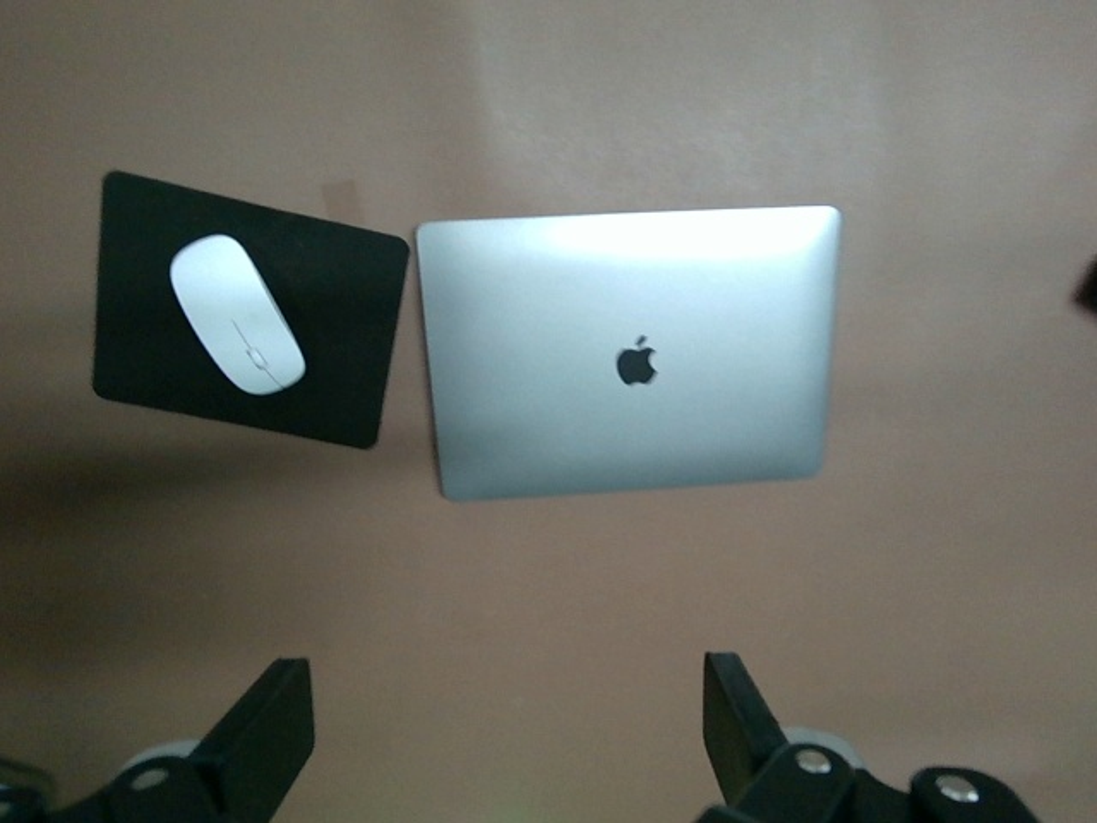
I'm wondering whether the laptop at (614, 352) is less wide than 10 centimetres. True or false?

false

Compute the real length of the laptop at (614, 352). Report lengths in centimeters. Just the number.

30

